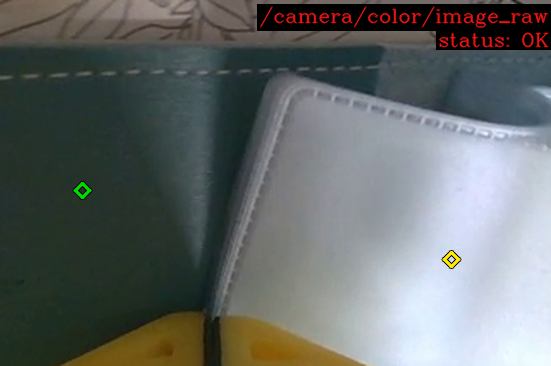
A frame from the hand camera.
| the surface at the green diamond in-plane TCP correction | left: 1.6 cm / up: 2.6 cm |
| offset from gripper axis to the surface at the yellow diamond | right: 3.8 cm / up: 0.4 cm |
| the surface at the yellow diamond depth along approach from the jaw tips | 1.5 cm |
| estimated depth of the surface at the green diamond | 8.2 cm |
